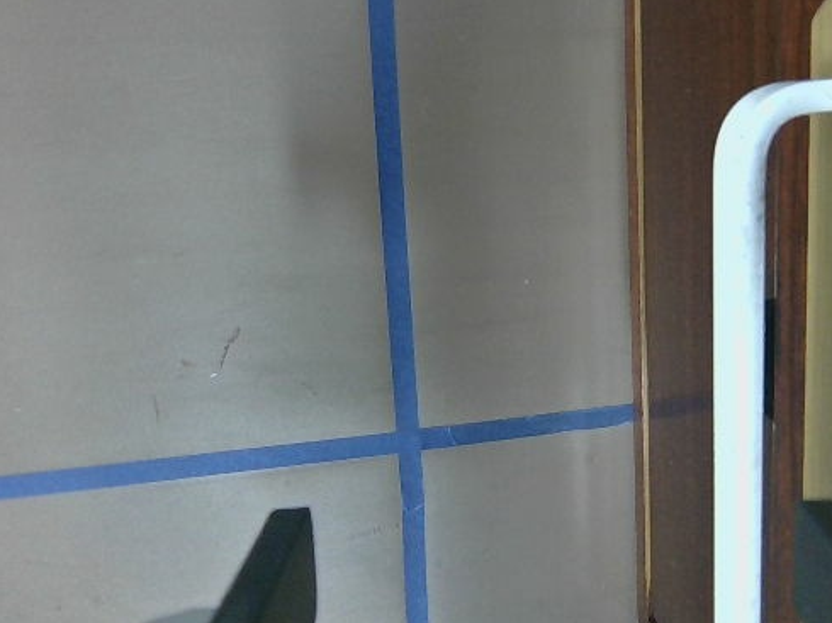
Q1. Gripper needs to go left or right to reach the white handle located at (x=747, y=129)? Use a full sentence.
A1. Horizontally, the white handle located at (x=747, y=129) is offset from the gripper to the right.

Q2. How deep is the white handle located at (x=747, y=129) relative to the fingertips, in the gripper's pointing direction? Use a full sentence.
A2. The remaining forward travel before the fingers are even with the white handle located at (x=747, y=129) is 2.7 centimeters.

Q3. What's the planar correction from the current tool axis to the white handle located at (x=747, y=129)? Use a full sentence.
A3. The sideways and vertical offset from the gripper's axis to the white handle located at (x=747, y=129) is 4.6 centimeters to the right and 8.0 centimeters up.

